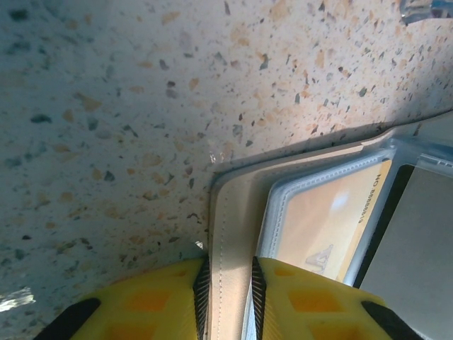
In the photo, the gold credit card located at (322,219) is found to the right of the gripper.
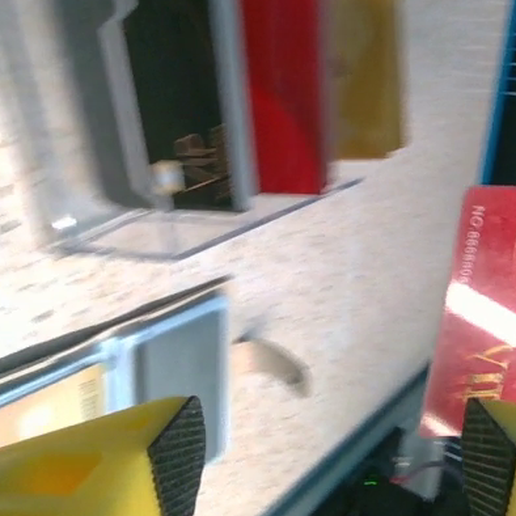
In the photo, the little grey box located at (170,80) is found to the left of the gripper.
